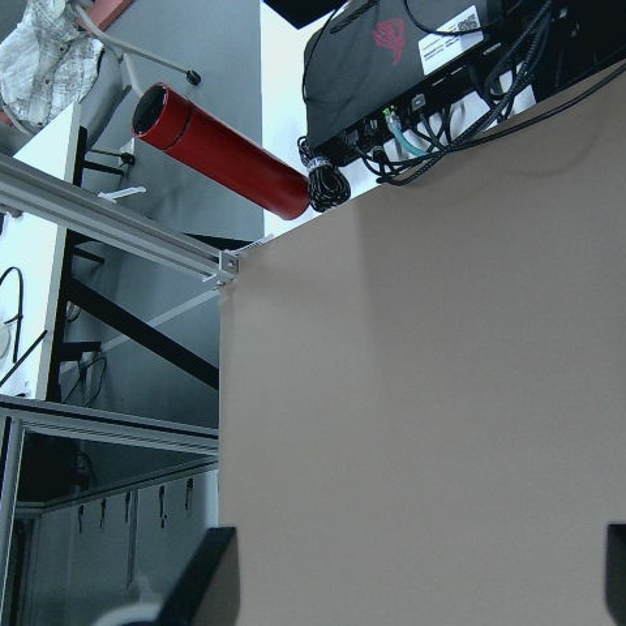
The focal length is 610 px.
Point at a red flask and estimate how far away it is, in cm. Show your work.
Position in the image: (221, 149)
Edges: (138, 103), (304, 212)
Apparent size = √((304 − 138)² + (212 − 103)²) = 199 px
Real size ≈ 24.2 cm
Distance from the camera = focal length × real size / apparent size = 610 × 24.2 / 199 = 74.2 cm
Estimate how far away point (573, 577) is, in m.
0.452
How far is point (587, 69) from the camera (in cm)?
55.4
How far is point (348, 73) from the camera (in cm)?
72.0
